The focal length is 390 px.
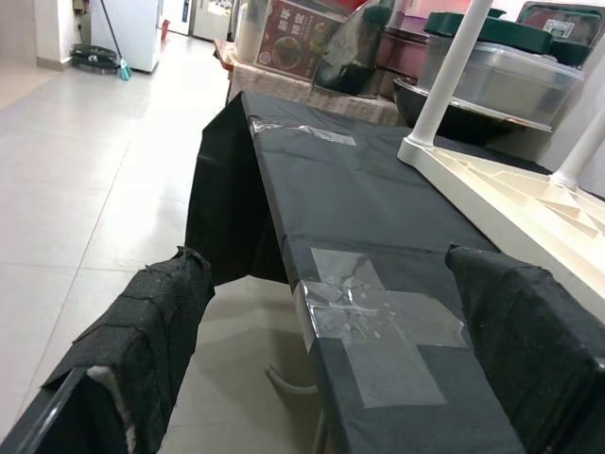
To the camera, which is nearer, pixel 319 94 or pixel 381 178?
pixel 381 178

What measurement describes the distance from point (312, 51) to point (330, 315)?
3.416 ft

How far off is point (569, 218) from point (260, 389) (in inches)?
30.76

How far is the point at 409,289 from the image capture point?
1.065 feet

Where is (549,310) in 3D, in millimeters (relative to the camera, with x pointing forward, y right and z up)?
(69, 43, -15)

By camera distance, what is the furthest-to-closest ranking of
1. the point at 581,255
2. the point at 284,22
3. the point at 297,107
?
the point at 284,22
the point at 297,107
the point at 581,255

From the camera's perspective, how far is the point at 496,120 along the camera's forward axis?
0.951 m

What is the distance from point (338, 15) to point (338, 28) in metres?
0.034

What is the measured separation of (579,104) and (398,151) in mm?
608

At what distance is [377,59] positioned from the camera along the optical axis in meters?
1.244

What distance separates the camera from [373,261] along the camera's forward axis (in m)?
0.349

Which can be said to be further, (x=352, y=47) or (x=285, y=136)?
(x=352, y=47)

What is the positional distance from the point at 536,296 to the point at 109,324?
3.07 inches

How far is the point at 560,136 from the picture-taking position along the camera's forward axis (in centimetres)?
99.2

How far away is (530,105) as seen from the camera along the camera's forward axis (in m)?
0.971

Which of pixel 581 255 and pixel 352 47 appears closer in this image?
pixel 581 255

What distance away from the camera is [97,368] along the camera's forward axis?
0.195 ft

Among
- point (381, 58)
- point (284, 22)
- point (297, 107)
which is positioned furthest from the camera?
point (381, 58)

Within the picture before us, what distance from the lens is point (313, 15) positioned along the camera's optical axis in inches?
43.04

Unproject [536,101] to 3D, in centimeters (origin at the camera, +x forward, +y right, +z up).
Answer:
(97.0, 58.1, 31.2)

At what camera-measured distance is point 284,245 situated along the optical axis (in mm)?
345

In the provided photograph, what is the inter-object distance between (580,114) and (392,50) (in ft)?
1.898

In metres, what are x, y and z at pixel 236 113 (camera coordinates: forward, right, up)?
(0.808, -0.144, 0.235)
